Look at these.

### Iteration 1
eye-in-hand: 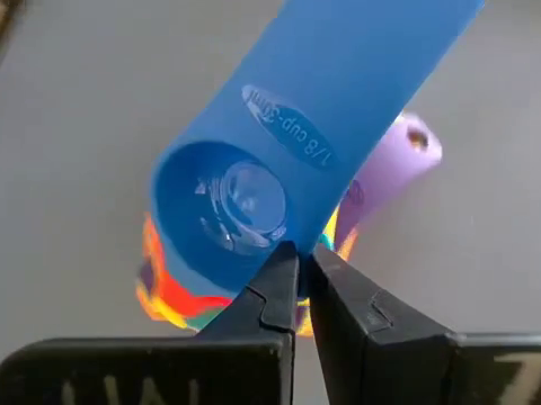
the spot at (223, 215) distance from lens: 0.120 meters

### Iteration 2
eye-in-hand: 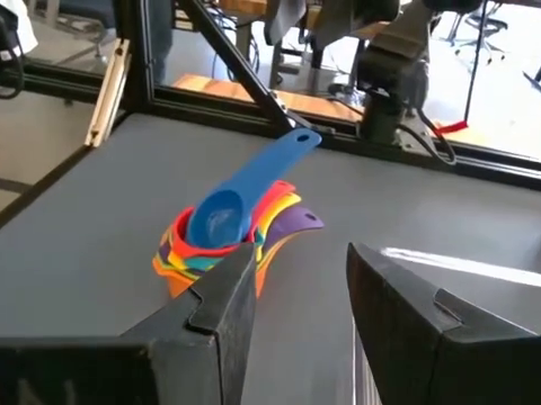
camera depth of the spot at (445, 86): 3.186 meters
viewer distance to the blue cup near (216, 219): 0.270 meters
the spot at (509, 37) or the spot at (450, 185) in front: the spot at (450, 185)
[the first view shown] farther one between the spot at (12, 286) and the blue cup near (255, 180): the spot at (12, 286)
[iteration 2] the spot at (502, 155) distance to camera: 0.536 meters
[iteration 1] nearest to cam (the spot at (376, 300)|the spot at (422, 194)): the spot at (376, 300)
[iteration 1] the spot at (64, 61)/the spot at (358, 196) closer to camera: the spot at (358, 196)
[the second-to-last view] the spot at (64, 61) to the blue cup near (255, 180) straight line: 0.202 meters
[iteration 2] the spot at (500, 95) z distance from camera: 3.298 meters
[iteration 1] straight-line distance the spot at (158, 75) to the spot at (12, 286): 0.148 meters
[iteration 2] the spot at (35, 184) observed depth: 0.407 meters
